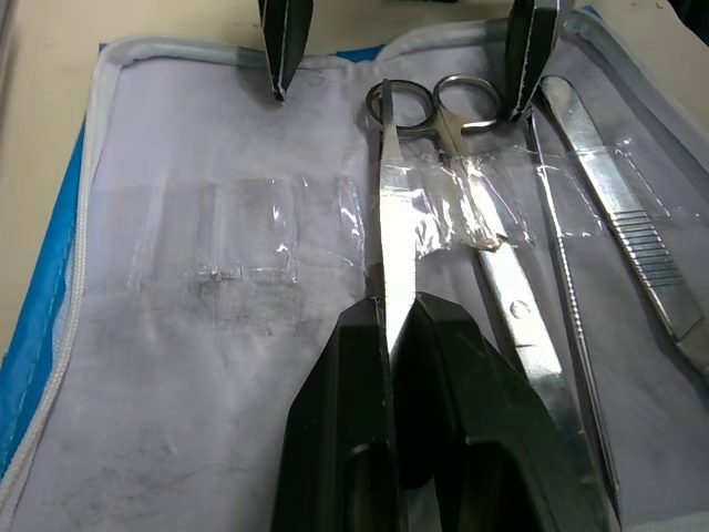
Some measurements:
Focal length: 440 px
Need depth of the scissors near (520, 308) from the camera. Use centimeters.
10.1 cm

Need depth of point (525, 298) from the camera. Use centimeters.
10.2 cm

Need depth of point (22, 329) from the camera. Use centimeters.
10.0 cm

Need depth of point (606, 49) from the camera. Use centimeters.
15.1 cm

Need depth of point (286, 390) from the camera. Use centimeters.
9.2 cm

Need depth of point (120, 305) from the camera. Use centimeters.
10.2 cm

